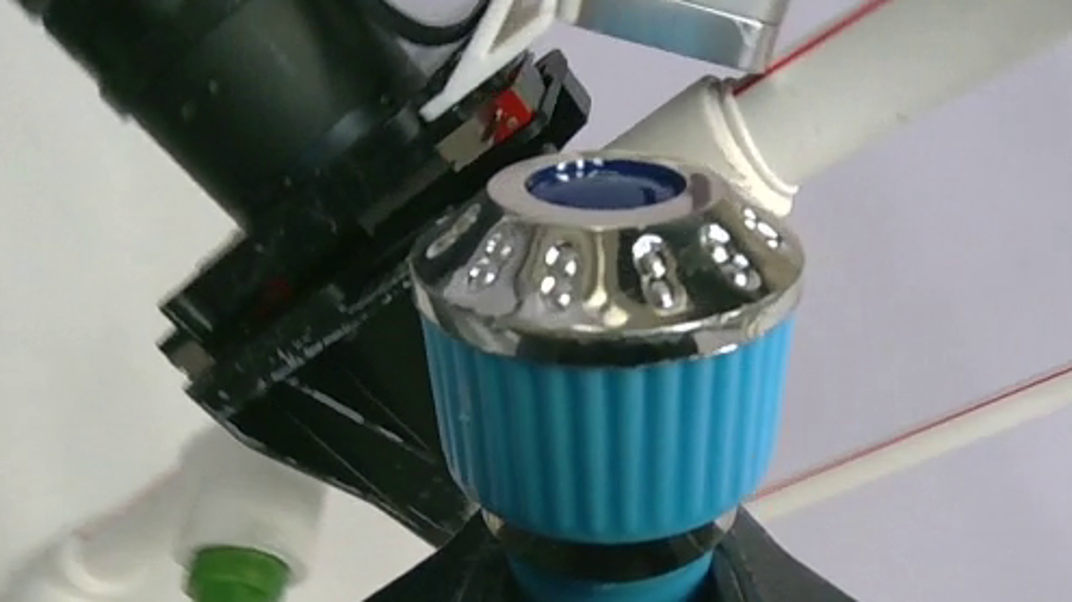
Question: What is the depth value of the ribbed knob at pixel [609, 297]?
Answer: 79 mm

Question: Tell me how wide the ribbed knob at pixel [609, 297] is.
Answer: 38 mm

